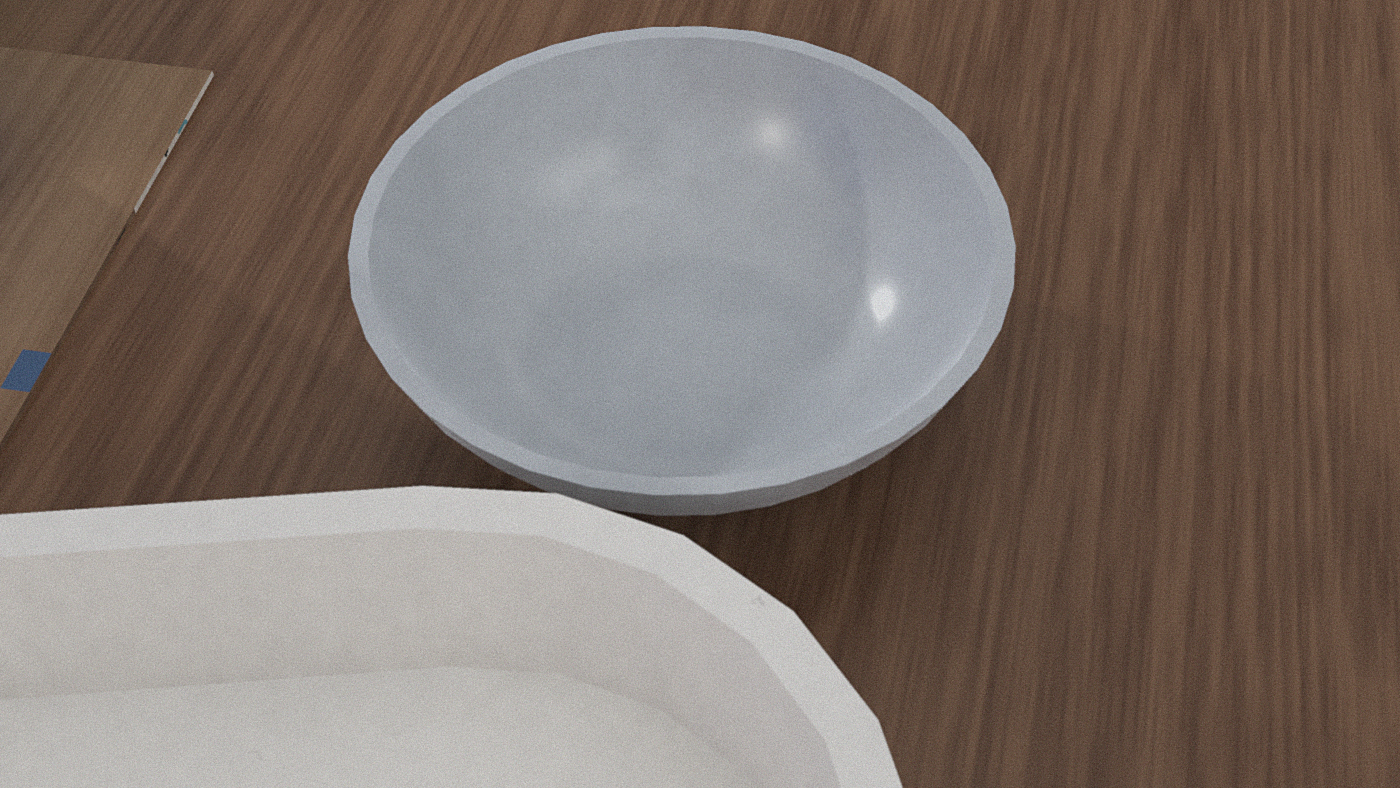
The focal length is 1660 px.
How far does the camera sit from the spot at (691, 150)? About 293 millimeters.
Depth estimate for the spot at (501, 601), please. About 221 millimeters.
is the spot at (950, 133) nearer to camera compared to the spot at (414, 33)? Yes.
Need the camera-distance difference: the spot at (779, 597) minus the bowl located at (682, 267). About -39 millimeters.
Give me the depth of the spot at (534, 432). About 260 millimeters.
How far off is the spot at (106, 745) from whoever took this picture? About 227 millimeters.
